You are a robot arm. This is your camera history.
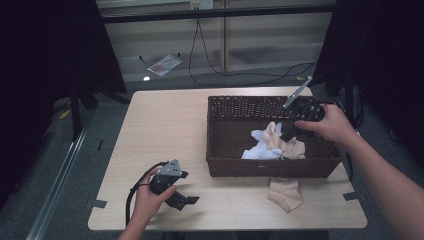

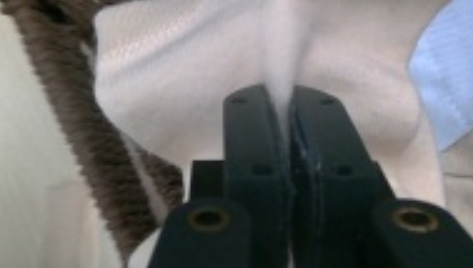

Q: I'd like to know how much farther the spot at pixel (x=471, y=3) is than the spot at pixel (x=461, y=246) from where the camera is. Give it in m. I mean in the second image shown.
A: 0.146 m
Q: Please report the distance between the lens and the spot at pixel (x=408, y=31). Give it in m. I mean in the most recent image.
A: 0.130 m
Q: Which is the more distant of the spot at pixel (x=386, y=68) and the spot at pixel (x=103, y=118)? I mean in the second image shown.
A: the spot at pixel (x=103, y=118)
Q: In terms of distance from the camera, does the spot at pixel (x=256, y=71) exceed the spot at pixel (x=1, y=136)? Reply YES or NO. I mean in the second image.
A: NO
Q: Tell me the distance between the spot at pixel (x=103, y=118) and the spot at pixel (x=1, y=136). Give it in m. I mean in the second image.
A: 0.136 m
